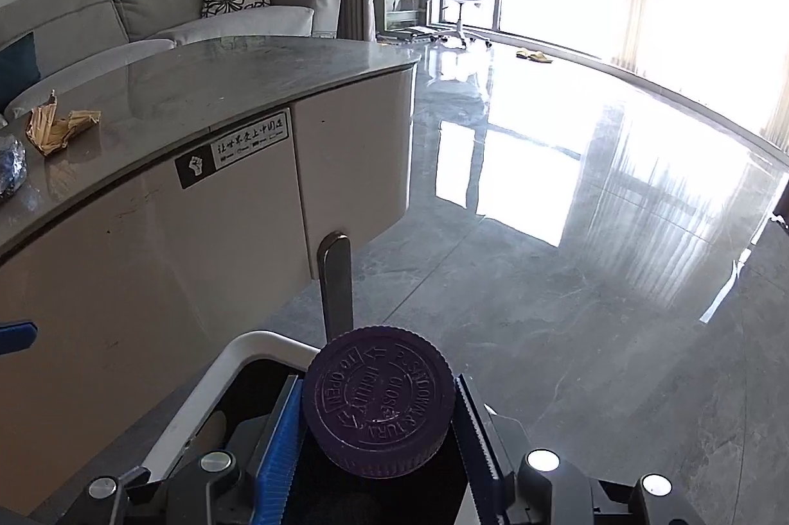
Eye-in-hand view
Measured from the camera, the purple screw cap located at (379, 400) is 10.5 centimeters away.
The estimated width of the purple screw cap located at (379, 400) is 4.2 centimeters.
